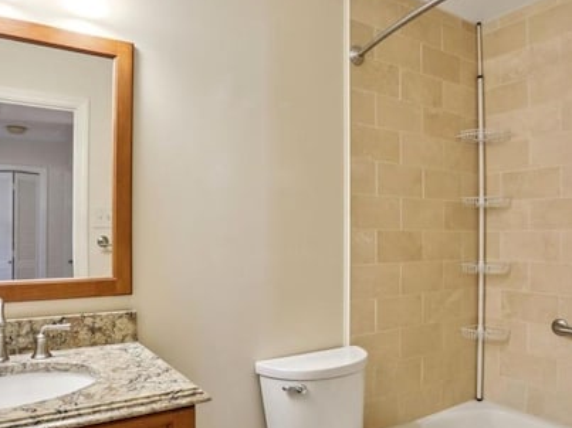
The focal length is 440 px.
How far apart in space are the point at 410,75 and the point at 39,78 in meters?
1.56

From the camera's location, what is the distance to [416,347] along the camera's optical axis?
2.06 metres

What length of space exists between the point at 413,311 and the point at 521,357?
640 mm

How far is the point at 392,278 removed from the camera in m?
2.00

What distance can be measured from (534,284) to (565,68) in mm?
1029

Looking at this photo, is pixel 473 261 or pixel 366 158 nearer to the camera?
pixel 366 158

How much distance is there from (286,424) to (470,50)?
210cm

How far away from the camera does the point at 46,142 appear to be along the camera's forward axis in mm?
1355

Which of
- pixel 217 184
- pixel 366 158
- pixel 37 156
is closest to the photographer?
pixel 37 156

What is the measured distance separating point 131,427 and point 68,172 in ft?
2.71

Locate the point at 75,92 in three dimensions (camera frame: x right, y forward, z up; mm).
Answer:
(-654, 1402, 375)

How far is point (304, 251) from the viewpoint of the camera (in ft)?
5.81

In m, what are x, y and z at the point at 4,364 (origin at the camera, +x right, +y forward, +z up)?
(-0.72, 1.12, -0.39)

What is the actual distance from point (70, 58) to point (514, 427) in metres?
2.41

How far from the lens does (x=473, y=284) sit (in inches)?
91.5

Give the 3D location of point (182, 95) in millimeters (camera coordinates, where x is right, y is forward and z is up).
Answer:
(-356, 1541, 405)

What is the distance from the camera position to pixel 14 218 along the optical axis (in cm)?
130

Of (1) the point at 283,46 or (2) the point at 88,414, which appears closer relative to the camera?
(2) the point at 88,414

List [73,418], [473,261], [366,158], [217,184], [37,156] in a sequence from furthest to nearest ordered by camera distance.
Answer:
1. [473,261]
2. [366,158]
3. [217,184]
4. [37,156]
5. [73,418]

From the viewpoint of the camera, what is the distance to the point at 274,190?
1.71 m

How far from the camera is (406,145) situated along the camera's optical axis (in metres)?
2.07

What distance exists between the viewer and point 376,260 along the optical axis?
1.95 m
